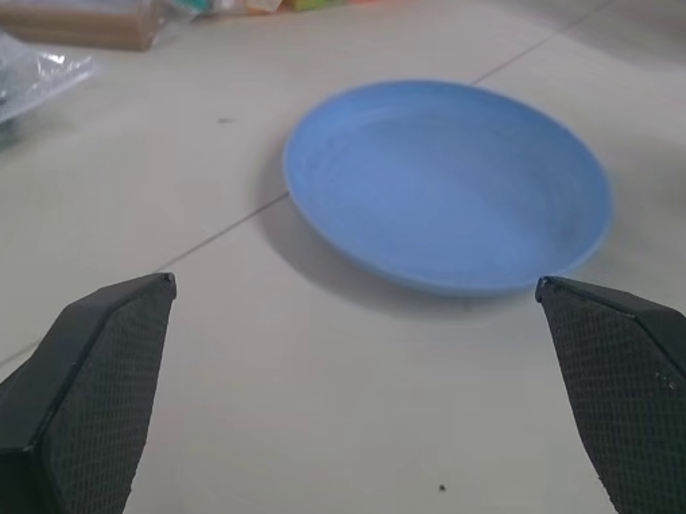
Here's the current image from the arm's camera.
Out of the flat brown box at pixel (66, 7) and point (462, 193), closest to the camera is point (462, 193).
